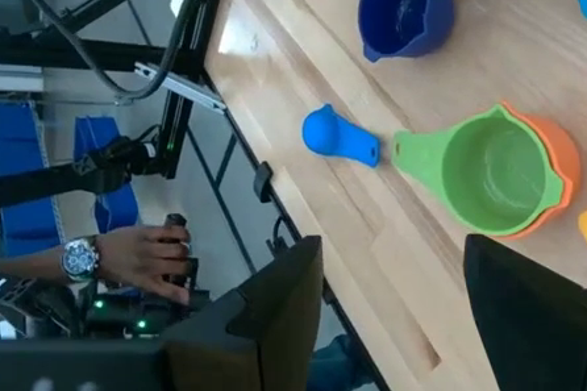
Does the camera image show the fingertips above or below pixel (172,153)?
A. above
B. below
B
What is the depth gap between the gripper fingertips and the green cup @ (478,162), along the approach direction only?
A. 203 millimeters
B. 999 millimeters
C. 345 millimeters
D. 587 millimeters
A
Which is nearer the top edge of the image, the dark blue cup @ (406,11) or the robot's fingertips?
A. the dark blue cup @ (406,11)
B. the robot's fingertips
A
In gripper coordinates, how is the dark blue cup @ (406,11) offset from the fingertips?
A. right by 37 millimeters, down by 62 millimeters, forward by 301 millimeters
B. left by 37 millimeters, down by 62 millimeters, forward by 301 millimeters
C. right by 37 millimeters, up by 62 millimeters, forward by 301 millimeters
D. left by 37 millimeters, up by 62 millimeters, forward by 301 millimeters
C
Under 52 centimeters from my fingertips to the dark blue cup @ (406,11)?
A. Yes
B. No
A
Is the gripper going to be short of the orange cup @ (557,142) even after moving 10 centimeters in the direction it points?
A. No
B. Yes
B
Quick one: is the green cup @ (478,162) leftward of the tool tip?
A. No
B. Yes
A
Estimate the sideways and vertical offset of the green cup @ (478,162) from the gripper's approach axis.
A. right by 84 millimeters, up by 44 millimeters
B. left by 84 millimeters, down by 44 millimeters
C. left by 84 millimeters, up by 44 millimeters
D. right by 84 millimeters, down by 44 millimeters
D
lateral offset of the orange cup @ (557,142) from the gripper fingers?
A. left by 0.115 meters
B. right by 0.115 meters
B
